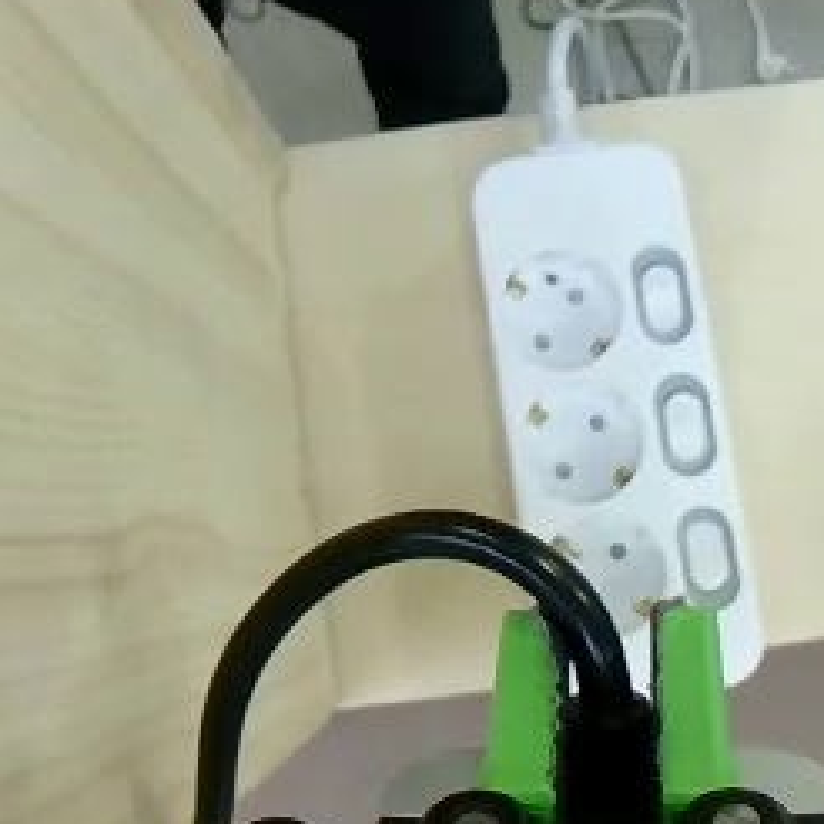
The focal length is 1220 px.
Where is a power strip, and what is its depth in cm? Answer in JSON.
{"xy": [597, 363], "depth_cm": 37.6}
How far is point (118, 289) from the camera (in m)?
0.227
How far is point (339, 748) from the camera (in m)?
0.445
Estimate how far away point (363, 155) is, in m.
0.428
